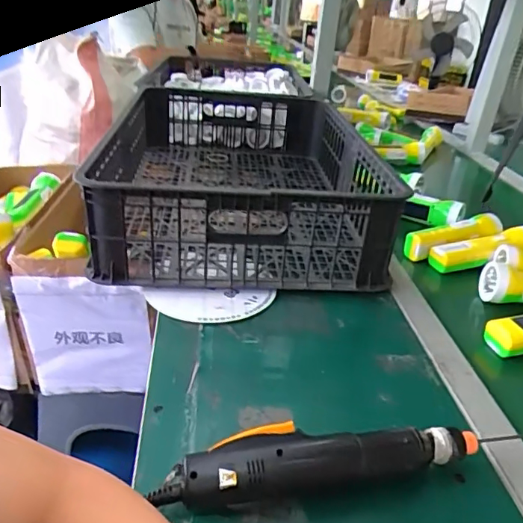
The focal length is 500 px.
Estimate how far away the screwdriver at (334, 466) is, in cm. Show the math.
Edges: (146, 496), (480, 442)
True size parallel to the image plane ≈ 26.5 cm
Size in the image = √((480 − 146)² + (496 − 442)²) = 338 px
Depth = focal length × true size ÷ size in the image = 500 × 26.5 ÷ 338 = 39.2 cm
